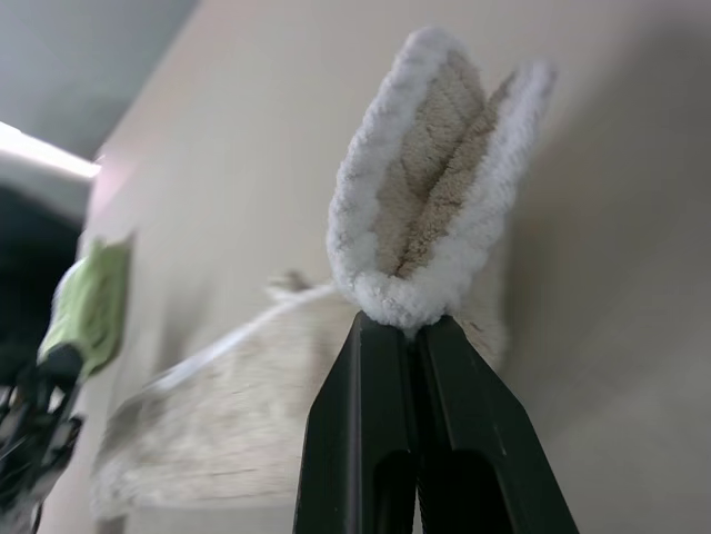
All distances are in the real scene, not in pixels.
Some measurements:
A straight line from the spot at pixel column 92, row 279 to the spot at pixel column 171, row 403 would be 0.279m long.
Relative to the spot at pixel column 499, row 155, the spot at pixel column 171, row 403 is further back by 0.206m.
Of the spot at pixel column 92, row 279 and the spot at pixel column 652, row 39, the one nearer the lens is the spot at pixel column 652, row 39.
The depth at the spot at pixel column 634, row 366 is 0.135m.
